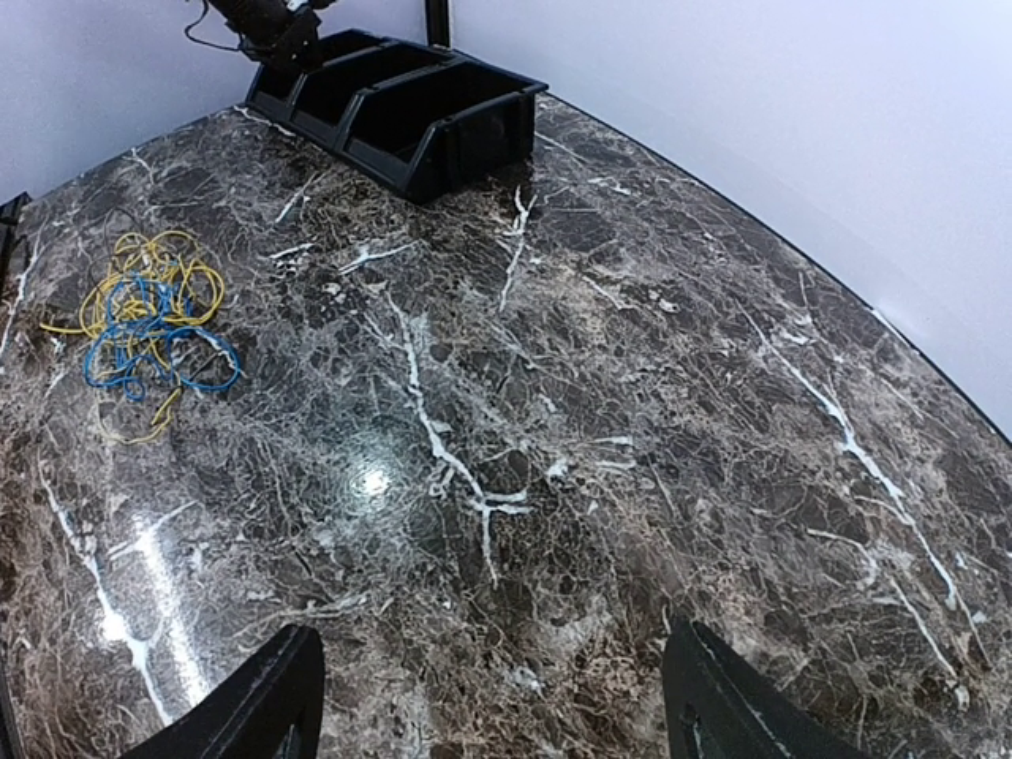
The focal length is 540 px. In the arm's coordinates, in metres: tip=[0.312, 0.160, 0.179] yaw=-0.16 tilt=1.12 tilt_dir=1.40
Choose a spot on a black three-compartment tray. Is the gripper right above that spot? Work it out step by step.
Black three-compartment tray: pixel (440, 135)
Going straight down, the gripper lands at: (485, 711)
Gap right in the image ≈ -0.040 m
Gap up in the image ≈ 0.404 m
Image right, in the arm's axes = (cos(yaw), sin(yaw)) = (cos(-0.16), sin(-0.16)) = (0.987, -0.159)
Image up, in the arm's axes = (-sin(yaw), cos(yaw)) = (0.159, 0.987)
Move = gap right * image right + gap up * image up = -0.040 * (0.987, -0.159) + 0.404 * (0.159, 0.987) = (0.025, 0.405) m
Goal = tip + move = (0.312, 0.160) + (0.025, 0.405) = (0.337, 0.565) m
Distance to move = sqrt(0.025^2 + 0.405^2) = 0.406 m
Lined up (within 0.02 m)? 0.406 >= 0.02, so no
